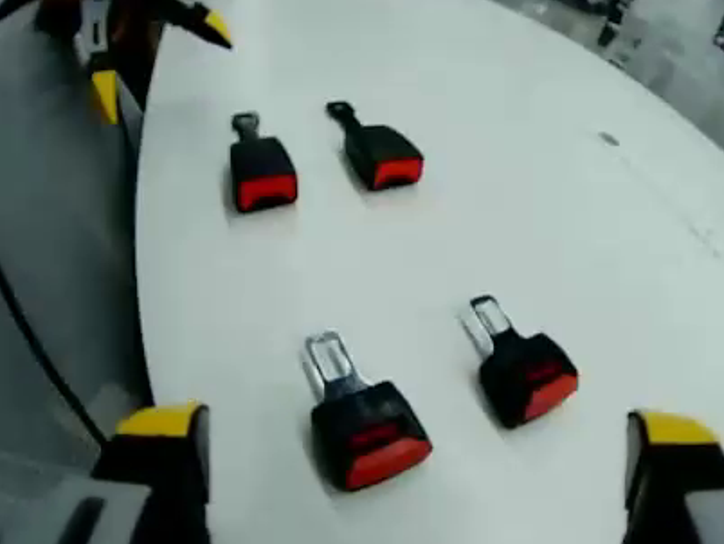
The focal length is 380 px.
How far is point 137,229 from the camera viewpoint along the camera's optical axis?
0.319m

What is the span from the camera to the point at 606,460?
17.5 cm

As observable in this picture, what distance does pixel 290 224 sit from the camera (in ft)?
1.041

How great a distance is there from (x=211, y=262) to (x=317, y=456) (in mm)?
174

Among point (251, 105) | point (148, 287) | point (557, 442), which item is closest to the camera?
point (557, 442)

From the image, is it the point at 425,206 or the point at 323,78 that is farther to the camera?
the point at 323,78

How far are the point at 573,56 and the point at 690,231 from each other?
0.679 metres

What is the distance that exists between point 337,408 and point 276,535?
8.1 centimetres

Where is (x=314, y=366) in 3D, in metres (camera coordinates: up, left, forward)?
(-0.059, 0.030, 0.231)

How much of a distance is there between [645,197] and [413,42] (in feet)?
1.918

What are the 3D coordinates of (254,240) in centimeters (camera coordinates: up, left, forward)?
(2.5, 8.9, 30.6)

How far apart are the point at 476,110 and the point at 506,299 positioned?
0.321 meters

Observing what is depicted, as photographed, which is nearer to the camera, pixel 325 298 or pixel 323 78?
pixel 325 298

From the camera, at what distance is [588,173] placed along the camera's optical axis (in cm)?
36.9

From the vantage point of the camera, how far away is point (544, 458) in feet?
0.601

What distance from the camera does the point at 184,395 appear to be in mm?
216

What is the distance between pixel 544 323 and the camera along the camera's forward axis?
244 mm

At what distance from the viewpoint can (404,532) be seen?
16.4 centimetres

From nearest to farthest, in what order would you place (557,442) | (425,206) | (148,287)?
(557,442) → (148,287) → (425,206)

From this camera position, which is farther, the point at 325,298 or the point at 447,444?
the point at 325,298

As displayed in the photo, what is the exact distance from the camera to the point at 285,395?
0.219 metres

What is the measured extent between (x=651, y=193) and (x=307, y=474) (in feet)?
1.488

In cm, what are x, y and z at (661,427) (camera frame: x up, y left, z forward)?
(-3.7, -6.6, 6.1)
